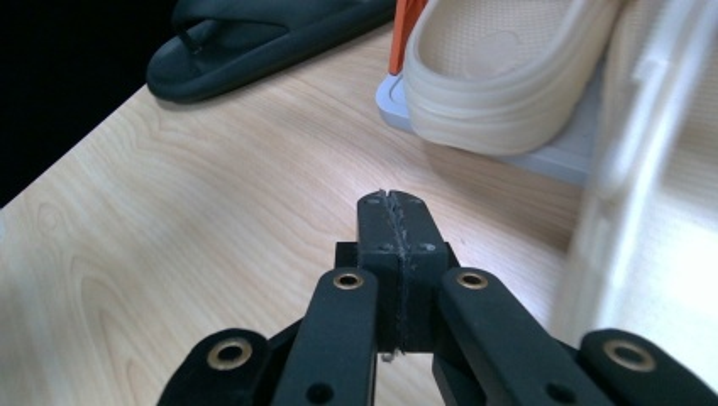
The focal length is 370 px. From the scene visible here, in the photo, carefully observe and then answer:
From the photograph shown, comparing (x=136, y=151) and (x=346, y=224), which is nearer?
(x=346, y=224)

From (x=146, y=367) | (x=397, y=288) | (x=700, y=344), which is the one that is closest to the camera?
(x=397, y=288)

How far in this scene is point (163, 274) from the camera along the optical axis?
0.781 ft

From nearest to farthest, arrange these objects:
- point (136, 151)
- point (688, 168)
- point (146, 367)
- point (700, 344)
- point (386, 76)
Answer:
point (700, 344) → point (688, 168) → point (146, 367) → point (386, 76) → point (136, 151)

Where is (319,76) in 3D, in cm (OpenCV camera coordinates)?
(-3.2, -10.2, 29.8)

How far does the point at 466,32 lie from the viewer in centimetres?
19.2

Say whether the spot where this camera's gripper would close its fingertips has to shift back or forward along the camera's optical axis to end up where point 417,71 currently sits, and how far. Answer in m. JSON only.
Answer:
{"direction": "forward", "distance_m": 0.059}

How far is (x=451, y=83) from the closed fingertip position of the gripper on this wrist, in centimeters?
8.1

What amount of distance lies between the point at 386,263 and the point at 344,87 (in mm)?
226

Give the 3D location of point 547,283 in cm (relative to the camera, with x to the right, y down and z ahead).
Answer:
(8.4, 3.6, 16.3)

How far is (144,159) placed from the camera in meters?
0.315

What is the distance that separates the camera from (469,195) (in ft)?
0.651

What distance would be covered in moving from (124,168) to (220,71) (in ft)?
0.390

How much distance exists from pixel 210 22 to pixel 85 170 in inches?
7.13

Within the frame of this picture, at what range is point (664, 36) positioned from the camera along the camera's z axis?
153mm

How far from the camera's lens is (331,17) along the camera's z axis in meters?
0.290

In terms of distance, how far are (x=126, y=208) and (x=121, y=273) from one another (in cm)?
6.0

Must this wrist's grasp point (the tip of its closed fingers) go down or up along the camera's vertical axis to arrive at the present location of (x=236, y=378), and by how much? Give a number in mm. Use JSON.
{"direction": "down", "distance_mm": 18}

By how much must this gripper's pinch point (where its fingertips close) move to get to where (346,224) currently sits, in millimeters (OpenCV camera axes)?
(-16, 6, 102)

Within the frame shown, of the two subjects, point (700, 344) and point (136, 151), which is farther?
point (136, 151)

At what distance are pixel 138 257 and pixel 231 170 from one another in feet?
0.288

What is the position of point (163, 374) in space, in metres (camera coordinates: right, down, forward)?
(-0.107, 0.094, 0.200)

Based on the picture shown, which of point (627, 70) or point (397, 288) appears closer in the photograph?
point (397, 288)

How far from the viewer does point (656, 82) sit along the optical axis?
0.492 feet

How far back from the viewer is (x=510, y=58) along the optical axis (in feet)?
0.581

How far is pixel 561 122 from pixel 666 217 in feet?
0.200

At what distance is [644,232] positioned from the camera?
161 millimetres
